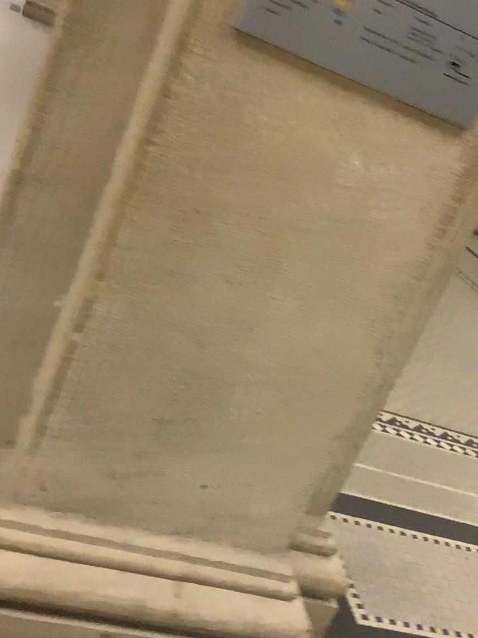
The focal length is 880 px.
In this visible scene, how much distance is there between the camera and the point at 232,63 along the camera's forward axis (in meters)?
1.34

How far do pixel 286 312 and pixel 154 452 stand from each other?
1.16 ft

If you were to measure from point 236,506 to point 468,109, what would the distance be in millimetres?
834

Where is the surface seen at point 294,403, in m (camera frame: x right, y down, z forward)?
(0.10, 0.15, 1.60)

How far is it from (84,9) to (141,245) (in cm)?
40

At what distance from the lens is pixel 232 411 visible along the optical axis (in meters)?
1.59

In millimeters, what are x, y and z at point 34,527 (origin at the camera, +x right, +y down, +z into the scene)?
(-363, 370, 1584)

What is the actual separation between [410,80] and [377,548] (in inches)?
60.6

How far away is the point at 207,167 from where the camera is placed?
4.57 ft

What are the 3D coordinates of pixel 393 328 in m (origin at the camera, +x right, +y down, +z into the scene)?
(0.29, 0.02, 1.62)

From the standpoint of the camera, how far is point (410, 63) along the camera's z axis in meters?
1.37

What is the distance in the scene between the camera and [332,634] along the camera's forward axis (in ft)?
6.71

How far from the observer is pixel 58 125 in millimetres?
1502

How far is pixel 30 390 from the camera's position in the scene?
1614 mm

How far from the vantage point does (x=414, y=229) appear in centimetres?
150

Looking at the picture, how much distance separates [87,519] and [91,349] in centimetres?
34

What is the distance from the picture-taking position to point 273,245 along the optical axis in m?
1.47
